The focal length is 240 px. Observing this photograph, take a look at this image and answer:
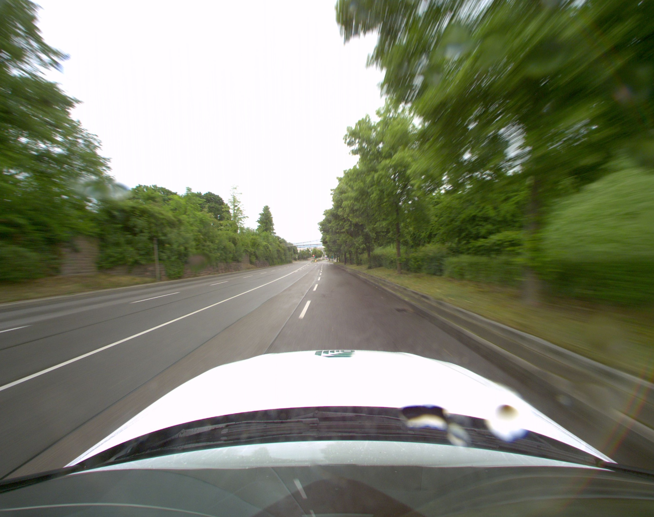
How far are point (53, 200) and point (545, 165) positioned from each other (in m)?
19.3

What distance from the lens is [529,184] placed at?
194 inches

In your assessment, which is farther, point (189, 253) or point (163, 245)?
point (189, 253)

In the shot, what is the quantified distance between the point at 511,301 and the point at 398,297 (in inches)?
158

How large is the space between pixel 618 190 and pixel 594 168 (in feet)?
27.3

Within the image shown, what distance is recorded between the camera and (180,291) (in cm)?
1257

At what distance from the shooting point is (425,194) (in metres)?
8.57

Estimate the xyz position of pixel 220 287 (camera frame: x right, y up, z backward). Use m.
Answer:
(-6.47, -1.72, -14.24)

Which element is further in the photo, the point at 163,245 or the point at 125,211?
the point at 163,245

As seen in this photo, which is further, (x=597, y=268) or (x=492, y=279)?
(x=492, y=279)

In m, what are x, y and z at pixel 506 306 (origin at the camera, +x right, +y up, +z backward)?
(3.64, -1.02, -5.10)

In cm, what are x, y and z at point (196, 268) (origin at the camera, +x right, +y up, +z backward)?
(-1163, -99, -2107)

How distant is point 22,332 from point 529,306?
35.9 feet

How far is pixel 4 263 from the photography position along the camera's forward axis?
374 inches

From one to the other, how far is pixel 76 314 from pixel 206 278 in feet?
47.0

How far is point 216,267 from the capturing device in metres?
25.0

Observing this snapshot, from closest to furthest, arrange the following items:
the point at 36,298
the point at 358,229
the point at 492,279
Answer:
the point at 492,279 → the point at 36,298 → the point at 358,229

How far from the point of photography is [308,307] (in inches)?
310

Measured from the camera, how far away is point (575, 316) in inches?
161

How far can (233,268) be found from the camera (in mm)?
29834

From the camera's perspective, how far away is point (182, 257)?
62.2 ft

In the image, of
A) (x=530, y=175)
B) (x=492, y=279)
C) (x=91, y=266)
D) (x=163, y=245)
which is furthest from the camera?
(x=163, y=245)

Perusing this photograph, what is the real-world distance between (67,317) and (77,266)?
8.21m
